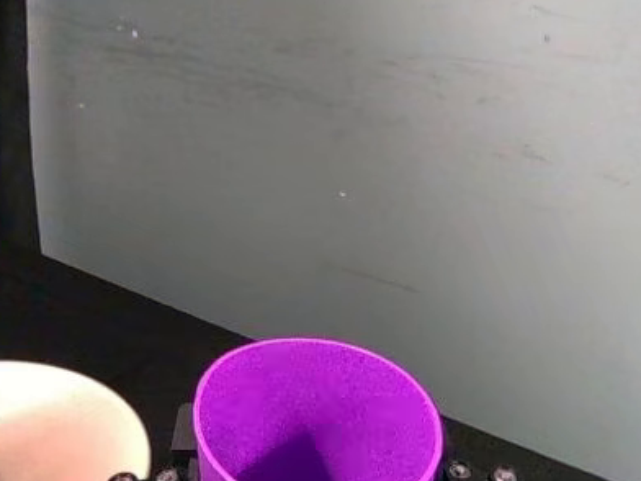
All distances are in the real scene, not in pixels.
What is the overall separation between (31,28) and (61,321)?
59.4 cm

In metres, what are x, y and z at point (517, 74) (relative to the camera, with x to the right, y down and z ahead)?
(0.199, -0.169, 0.659)

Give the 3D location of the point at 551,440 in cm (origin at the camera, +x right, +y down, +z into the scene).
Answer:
(25.8, 22.3, 76.5)

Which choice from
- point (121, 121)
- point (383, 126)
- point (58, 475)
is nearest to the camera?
point (58, 475)

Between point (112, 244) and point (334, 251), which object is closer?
point (334, 251)

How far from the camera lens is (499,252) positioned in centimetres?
72.0

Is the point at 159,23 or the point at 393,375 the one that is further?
the point at 159,23

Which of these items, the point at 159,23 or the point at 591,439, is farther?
the point at 159,23

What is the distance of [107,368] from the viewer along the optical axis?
1.436ft

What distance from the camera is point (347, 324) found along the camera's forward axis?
820 millimetres

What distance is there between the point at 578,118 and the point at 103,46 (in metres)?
0.601

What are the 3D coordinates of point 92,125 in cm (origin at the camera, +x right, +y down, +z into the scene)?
(-32.6, -16.5, 88.8)

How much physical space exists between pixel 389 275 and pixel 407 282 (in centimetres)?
2.2

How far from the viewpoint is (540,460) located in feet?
1.386

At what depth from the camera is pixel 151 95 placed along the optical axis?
32.90 inches

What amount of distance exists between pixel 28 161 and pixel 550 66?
0.656 meters

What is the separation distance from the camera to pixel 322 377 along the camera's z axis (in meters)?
0.163

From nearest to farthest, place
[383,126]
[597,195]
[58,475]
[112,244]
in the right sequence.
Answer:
[58,475] → [597,195] → [383,126] → [112,244]

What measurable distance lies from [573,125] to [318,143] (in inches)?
10.84

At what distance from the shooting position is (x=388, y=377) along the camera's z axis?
157mm

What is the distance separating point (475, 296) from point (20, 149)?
23.98 inches

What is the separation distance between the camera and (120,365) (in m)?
0.443

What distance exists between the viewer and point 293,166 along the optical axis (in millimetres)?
784
